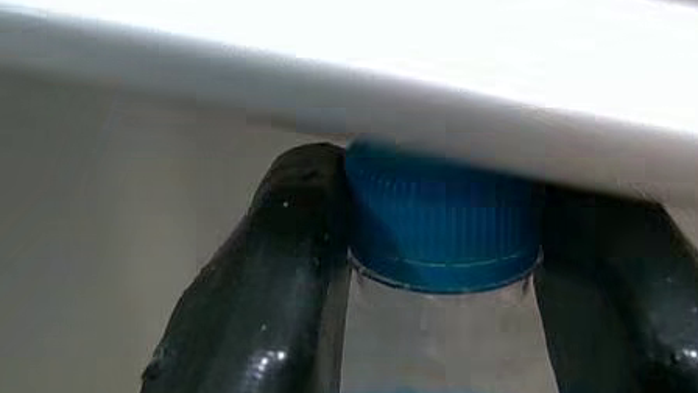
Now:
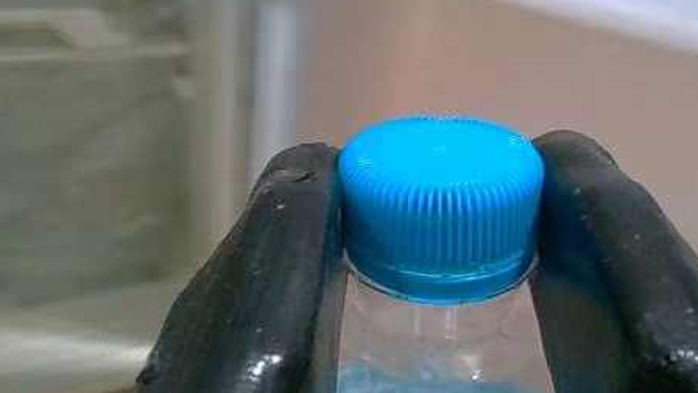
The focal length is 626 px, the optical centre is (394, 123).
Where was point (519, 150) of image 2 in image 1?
moved
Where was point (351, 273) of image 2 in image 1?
moved
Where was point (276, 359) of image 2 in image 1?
on the gripper
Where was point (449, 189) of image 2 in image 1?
moved
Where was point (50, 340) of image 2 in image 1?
out of view
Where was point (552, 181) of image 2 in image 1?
on the gripper
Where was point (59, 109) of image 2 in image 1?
out of view
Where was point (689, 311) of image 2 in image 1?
on the gripper
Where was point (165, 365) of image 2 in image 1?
on the gripper
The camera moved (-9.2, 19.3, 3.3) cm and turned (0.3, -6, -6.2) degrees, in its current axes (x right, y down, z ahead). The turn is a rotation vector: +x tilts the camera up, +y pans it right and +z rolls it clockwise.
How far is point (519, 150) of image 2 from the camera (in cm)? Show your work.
Match in image 1: it moved, so can't triangulate
Depth ≈ 8.8 cm
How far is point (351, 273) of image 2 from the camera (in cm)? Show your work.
Match in image 1: it moved, so can't triangulate
Depth ≈ 8.5 cm
